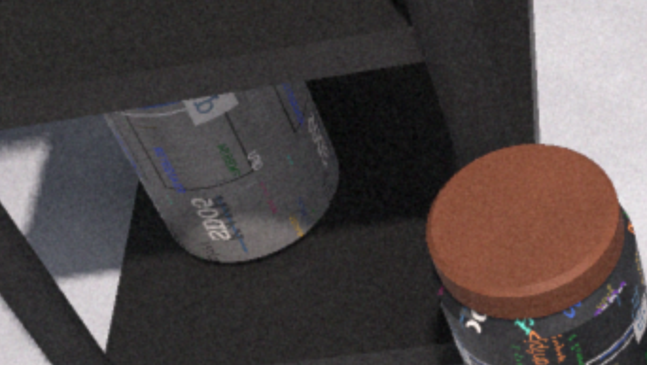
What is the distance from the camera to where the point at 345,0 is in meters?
0.465

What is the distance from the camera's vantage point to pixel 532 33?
68.1cm

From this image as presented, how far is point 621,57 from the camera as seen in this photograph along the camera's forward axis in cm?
66.5

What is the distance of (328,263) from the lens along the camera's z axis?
61.6 cm

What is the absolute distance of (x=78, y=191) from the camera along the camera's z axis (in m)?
0.710

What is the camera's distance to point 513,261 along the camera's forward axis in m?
0.436

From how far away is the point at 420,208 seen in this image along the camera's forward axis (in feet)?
2.035

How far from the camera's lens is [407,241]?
2.005 feet

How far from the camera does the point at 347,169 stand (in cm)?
64.7
